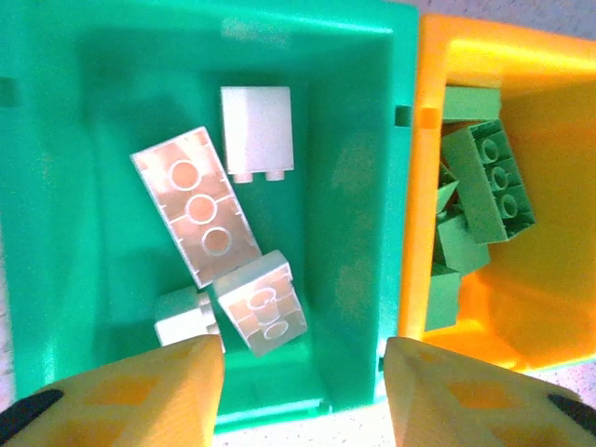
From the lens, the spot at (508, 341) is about 21.8 centimeters away.
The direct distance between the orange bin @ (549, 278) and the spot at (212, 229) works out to 17.8 centimeters.
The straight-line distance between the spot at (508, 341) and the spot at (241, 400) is 16.3 centimeters.
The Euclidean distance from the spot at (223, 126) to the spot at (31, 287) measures 9.6 centimeters.
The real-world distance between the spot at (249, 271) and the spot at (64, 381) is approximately 9.5 centimeters.
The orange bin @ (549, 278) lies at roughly 19.3 centimeters from the camera.
